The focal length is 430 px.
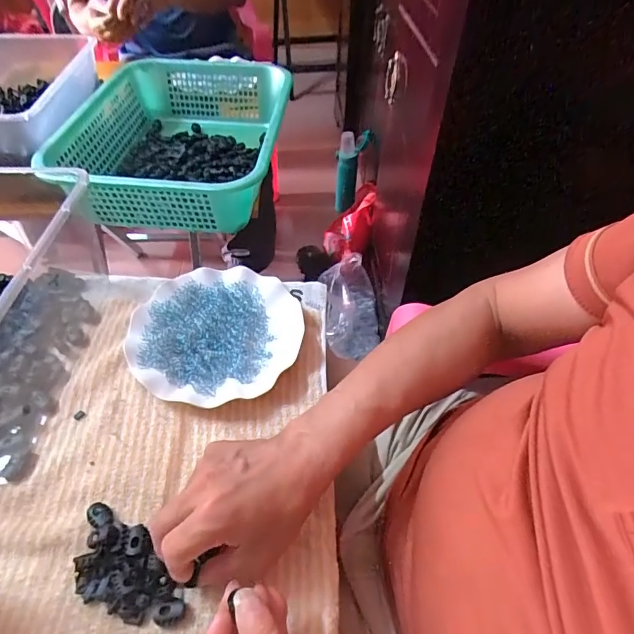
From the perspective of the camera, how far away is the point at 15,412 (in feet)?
1.354

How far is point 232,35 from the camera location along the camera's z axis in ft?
4.305

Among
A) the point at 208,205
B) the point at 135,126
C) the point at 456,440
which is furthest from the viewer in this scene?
the point at 135,126

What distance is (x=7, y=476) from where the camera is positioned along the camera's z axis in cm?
37.9

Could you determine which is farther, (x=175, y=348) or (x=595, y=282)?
(x=175, y=348)

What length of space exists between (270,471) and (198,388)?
5.49 inches

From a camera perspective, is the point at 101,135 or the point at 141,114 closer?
the point at 101,135

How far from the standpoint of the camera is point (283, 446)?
0.333 meters

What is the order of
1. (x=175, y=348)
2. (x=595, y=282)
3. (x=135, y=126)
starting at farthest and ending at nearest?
(x=135, y=126)
(x=175, y=348)
(x=595, y=282)

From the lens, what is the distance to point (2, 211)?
0.637 m

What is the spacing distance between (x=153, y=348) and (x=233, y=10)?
1140mm

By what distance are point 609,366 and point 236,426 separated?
0.995 ft

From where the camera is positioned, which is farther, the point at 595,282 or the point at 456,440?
the point at 456,440

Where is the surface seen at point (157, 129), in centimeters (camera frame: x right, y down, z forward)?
(-28.9, -33.9, 77.9)

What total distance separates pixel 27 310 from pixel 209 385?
0.792 ft

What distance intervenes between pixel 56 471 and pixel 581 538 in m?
0.402

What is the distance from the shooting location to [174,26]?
1.215m

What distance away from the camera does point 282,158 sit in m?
1.837

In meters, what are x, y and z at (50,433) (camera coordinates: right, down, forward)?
(-0.252, 0.110, 0.410)

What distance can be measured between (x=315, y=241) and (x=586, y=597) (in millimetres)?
1519

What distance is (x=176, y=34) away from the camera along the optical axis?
125.9 centimetres

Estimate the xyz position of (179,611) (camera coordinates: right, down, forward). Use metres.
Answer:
(-0.100, 0.215, 0.319)

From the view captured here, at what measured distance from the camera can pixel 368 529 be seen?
0.418m
